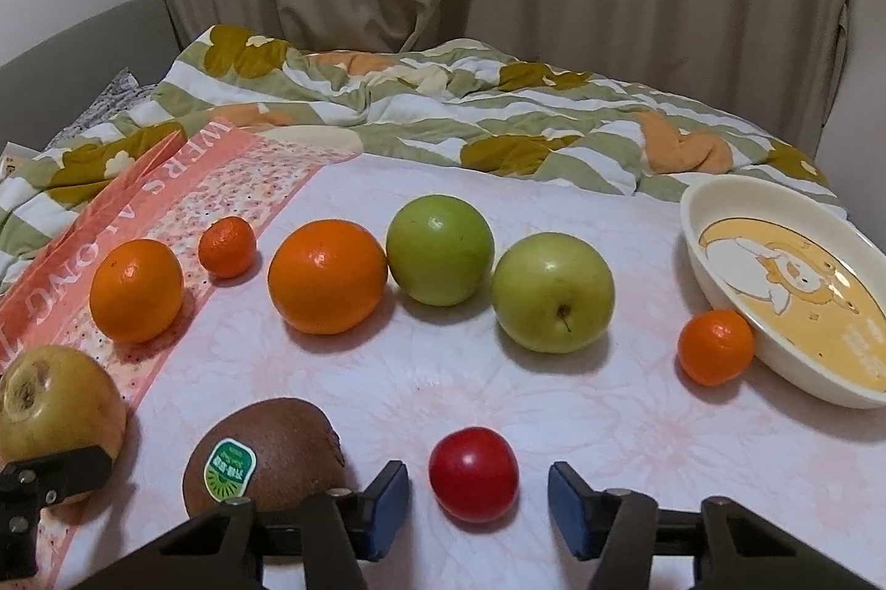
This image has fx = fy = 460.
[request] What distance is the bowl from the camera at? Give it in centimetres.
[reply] 22.9 centimeters
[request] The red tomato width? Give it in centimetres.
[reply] 3.0 centimeters
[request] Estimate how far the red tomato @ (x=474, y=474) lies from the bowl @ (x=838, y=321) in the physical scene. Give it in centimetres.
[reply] 25.7 centimeters
